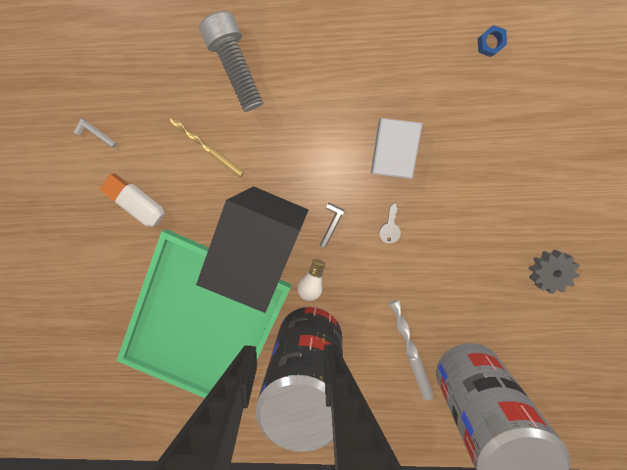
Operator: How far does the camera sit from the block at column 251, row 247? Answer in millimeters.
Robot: 267 mm
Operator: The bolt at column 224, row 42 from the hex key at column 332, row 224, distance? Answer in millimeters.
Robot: 181 mm
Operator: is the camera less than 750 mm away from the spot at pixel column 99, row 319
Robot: yes
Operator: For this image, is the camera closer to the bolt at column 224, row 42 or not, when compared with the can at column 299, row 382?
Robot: no
